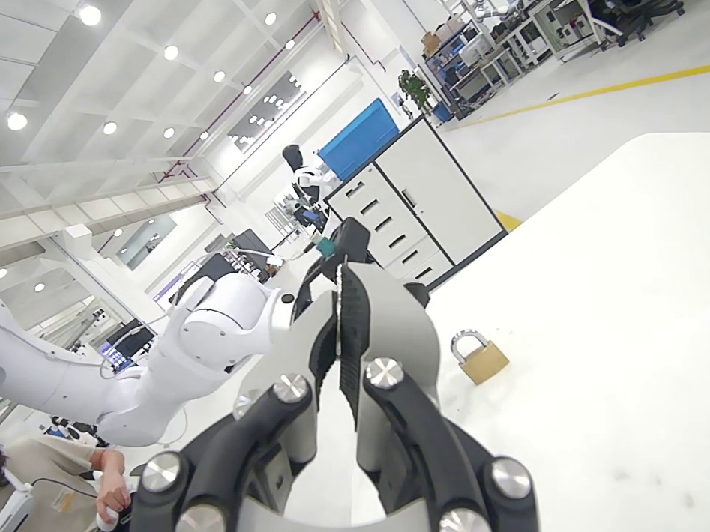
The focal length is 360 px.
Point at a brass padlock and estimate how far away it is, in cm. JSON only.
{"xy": [488, 360], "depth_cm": 38.9}
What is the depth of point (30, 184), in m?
4.29
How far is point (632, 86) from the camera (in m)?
2.52
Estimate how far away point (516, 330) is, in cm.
41.7
